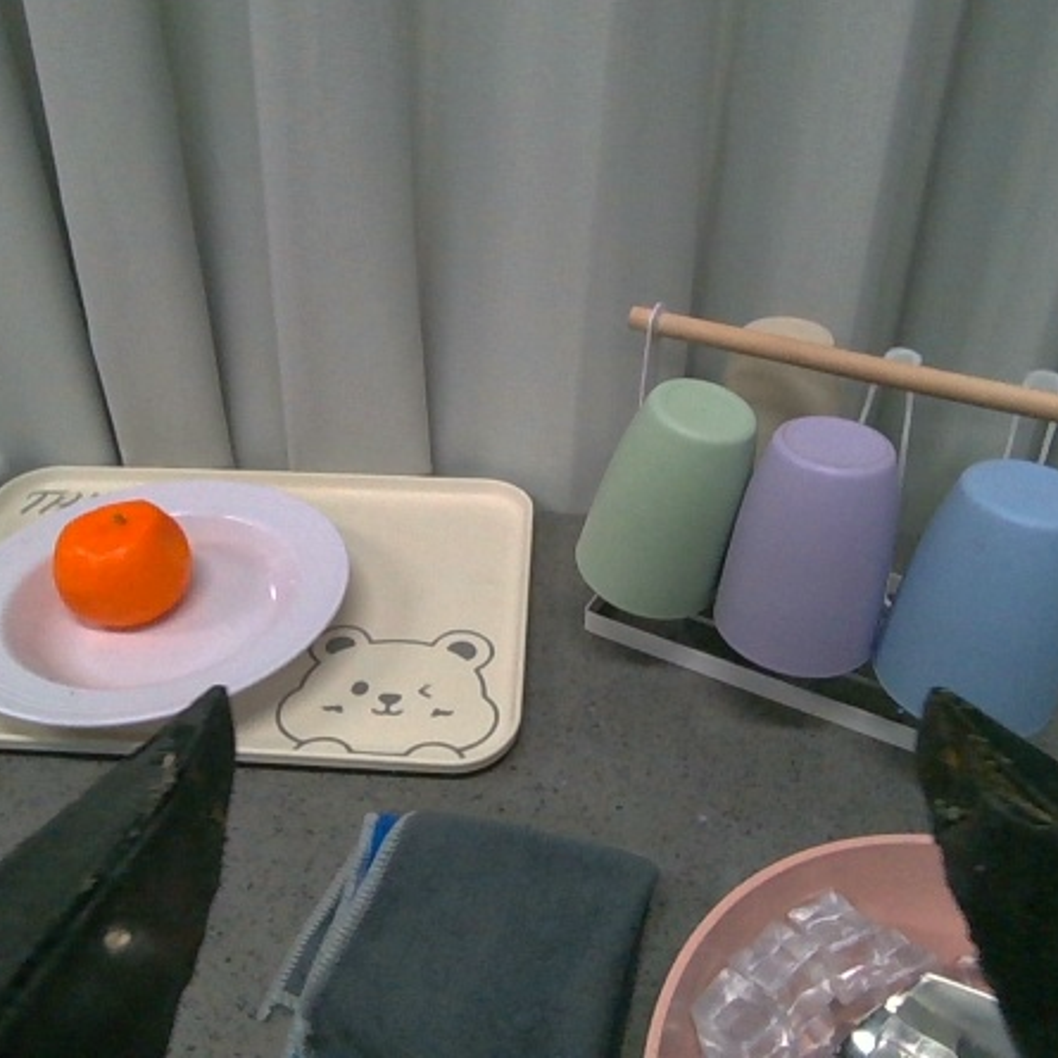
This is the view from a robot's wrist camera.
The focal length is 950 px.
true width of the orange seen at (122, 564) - 7.3cm
